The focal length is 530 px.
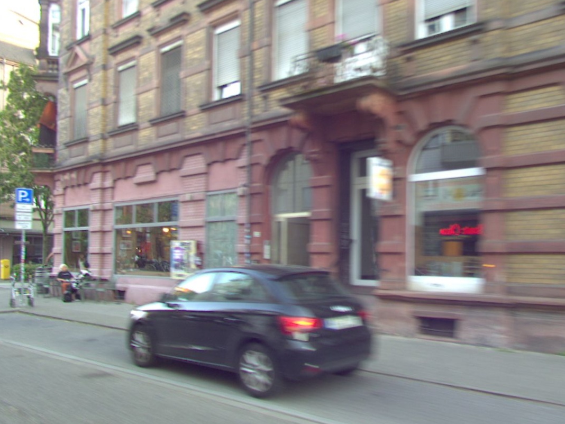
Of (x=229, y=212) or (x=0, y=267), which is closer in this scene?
(x=229, y=212)

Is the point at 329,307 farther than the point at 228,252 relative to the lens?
No

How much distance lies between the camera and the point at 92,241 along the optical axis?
17.7 meters

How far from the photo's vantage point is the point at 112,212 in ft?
56.5

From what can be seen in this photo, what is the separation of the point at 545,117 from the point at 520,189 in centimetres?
114

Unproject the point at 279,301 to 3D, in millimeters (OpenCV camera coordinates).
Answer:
(-35, 963, 5767)

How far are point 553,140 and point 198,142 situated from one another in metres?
8.85

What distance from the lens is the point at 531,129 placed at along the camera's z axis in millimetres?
8412

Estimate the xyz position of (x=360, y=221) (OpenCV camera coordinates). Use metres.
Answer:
(1.72, 0.21, 11.54)

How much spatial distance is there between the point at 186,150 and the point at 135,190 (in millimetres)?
2813

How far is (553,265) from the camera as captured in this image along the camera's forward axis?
800 centimetres

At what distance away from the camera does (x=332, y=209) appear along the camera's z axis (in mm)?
11044

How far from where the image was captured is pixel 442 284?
9.36 m

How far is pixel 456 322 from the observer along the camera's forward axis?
8869 mm

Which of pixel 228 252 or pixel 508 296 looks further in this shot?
pixel 228 252

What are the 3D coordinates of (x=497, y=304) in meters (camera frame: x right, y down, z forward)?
(3.49, 1.45, 8.36)

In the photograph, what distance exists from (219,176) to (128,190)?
437 centimetres

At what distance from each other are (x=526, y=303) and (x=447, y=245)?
2.32 metres

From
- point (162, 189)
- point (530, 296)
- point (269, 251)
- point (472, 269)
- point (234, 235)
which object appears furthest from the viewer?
point (162, 189)

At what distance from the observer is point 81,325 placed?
12.1m

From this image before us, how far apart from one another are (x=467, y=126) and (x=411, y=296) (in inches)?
121

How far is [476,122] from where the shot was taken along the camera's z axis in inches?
350

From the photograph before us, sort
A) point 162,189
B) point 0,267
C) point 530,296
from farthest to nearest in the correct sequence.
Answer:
point 0,267
point 162,189
point 530,296
